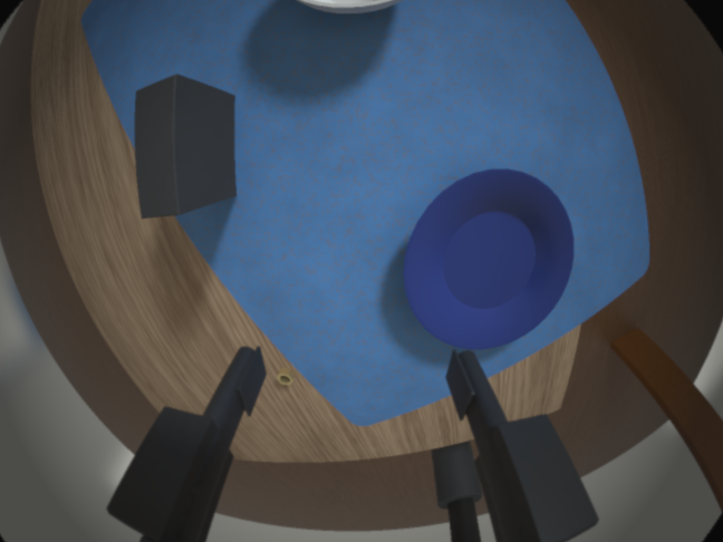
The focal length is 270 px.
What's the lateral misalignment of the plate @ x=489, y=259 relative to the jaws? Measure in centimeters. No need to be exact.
10 cm to the right
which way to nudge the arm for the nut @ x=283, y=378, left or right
left
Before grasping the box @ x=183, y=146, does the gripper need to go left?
yep
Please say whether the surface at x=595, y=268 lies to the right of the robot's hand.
yep
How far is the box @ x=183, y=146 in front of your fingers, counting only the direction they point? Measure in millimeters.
45 mm
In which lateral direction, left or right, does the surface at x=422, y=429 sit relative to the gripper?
right
